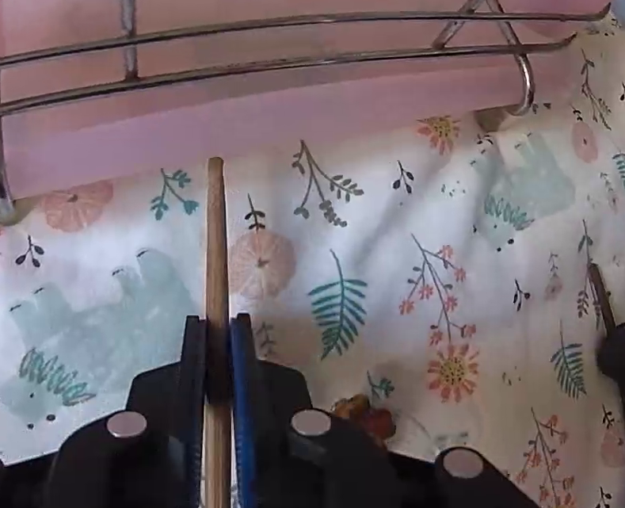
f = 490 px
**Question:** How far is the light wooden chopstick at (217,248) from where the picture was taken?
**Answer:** 13.2 centimeters from the camera.

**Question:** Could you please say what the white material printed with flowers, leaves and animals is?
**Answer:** A patterned cloth

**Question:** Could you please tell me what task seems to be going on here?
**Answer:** Moving a wooden stick with a gripper

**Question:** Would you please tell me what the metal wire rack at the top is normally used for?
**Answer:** It is normally used for holding or drying things such as dishes.

